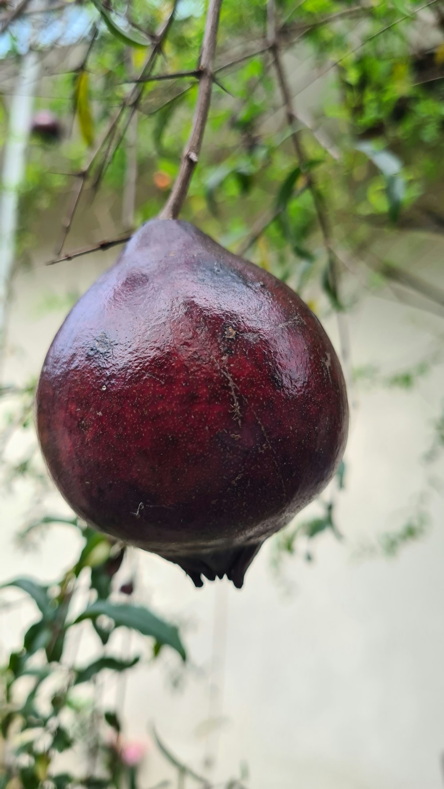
I'm wondering how far the yellow leaf located at (84,107) is from the ripe fruit located at (191,402).
188 mm
Estimate the ripe fruit located at (191,402)'s real width, not how big it looks in the image.
81 mm
Depth of the green leaf located at (136,621) from the viewer?
312 mm
Which is farther out, the yellow leaf located at (84,107) or the ripe fruit located at (191,402)?
the yellow leaf
